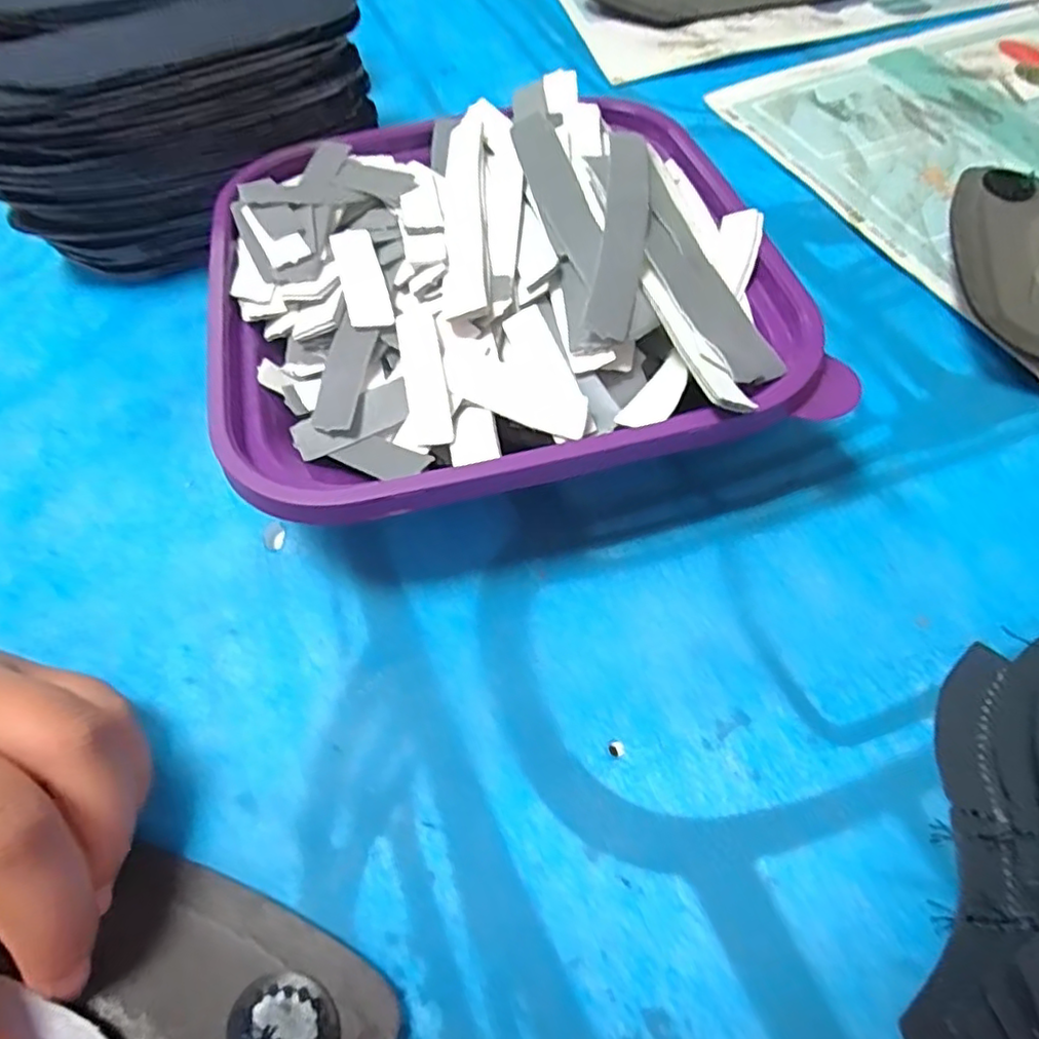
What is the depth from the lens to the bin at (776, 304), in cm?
22.9
